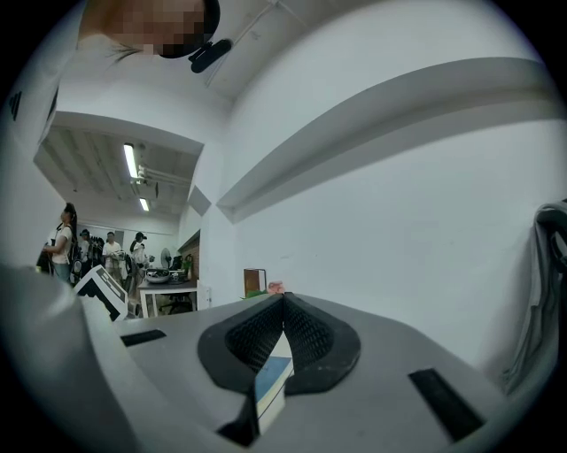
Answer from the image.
So how far away from us is the spot at pixel x=346, y=230 in this picture? Tell me briefly. 17.1 in, roughly.
Could you estimate how far the spot at pixel x=227, y=299 is from the camera? Tell me briefly. Maybe 34.8 in.
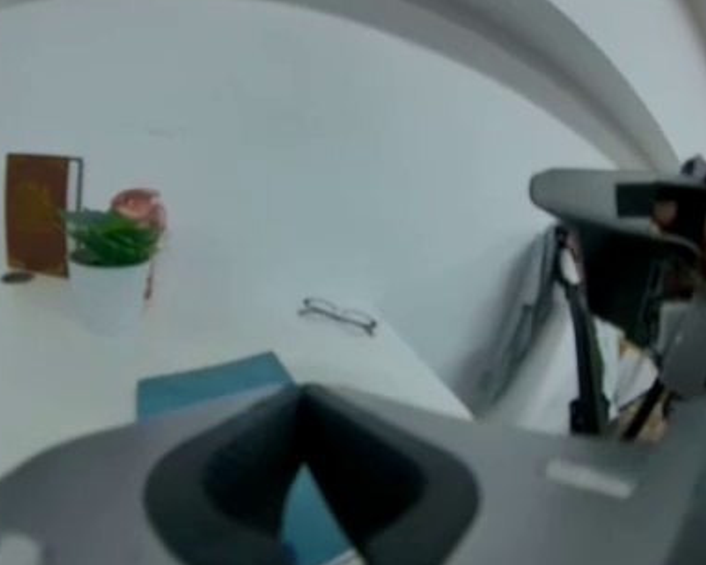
So how far away from us is the notebook at x=208, y=385 in this picture? Tell me briefly. 10.2 in, roughly.
Could you estimate how far the spot at pixel x=313, y=102 is from the camera? Tell me briefly. Maybe 16.9 in.
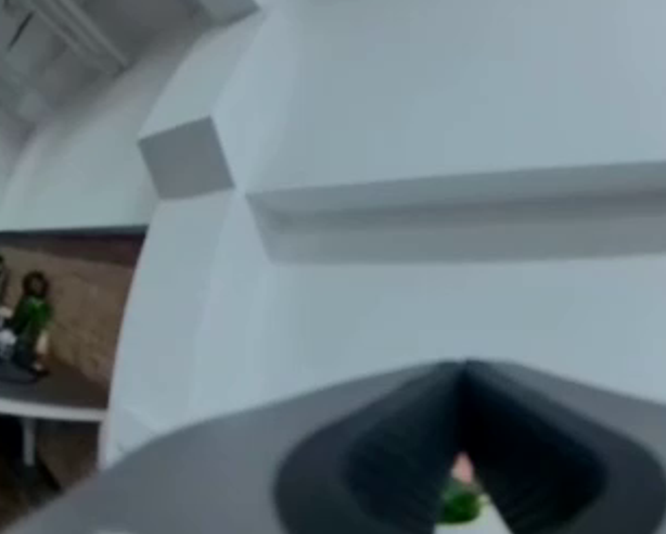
So how far away from us is the plant at x=456, y=502 in this picture? Tell me briefly. 17.7 in, roughly.
Could you estimate how far the spot at pixel x=231, y=337 is from the camera? Tell me briefly. Maybe 35.4 in.
